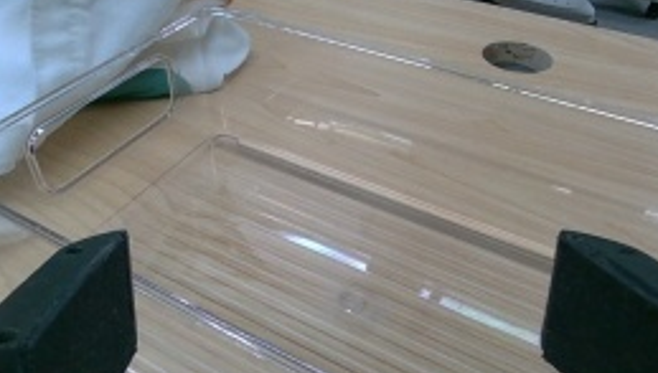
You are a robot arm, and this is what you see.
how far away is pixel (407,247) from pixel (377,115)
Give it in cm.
About 11.5 cm

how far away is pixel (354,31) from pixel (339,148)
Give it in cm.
About 15.9 cm

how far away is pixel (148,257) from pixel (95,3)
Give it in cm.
About 13.9 cm

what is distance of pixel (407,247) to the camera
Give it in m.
About 0.263 m

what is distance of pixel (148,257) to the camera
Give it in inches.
About 9.8 in

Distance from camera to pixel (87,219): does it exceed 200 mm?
Yes

